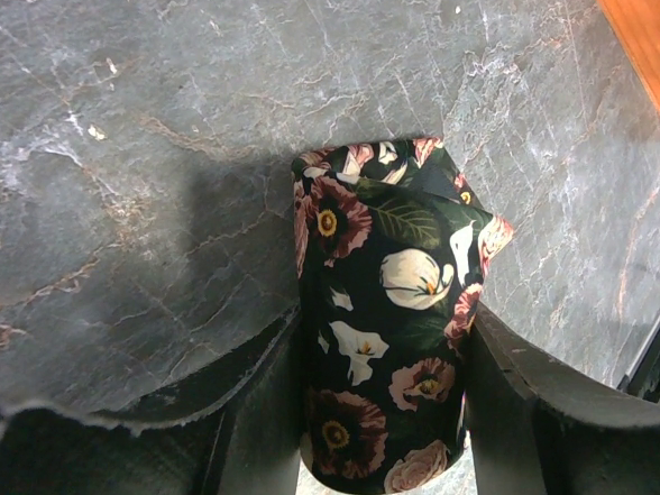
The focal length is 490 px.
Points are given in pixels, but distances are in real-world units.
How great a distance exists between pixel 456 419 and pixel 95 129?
0.11 m

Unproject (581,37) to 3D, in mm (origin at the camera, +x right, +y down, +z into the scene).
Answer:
(145, -122, 262)

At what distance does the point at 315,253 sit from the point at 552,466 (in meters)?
0.07

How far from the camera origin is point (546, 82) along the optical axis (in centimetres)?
24.2

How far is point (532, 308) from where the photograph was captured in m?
0.26

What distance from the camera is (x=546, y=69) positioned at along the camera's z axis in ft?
0.79

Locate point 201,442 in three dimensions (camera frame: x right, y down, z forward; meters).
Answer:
(-0.015, 0.023, 0.059)

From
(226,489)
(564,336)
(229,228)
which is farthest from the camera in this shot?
(564,336)

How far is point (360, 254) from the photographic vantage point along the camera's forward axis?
0.345 feet

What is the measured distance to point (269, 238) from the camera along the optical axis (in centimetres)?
15.0

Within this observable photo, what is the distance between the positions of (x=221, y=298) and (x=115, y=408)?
0.122ft

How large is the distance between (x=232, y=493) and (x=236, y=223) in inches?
3.34

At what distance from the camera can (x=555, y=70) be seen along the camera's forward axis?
0.25 metres

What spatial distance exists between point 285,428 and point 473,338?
47 mm

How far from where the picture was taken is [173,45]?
0.13 m

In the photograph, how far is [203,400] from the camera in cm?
7.7

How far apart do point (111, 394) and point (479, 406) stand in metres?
0.09

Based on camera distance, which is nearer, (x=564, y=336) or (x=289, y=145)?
(x=289, y=145)

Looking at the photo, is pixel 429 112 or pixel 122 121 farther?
pixel 429 112

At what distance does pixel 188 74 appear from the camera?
0.13 m

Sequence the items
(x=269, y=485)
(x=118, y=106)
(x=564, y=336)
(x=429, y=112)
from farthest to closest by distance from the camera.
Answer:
(x=564, y=336) > (x=429, y=112) > (x=118, y=106) > (x=269, y=485)

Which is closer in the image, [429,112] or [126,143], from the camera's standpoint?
[126,143]

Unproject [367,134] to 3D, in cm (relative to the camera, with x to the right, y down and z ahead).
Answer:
(1.3, -4.0, 16.9)
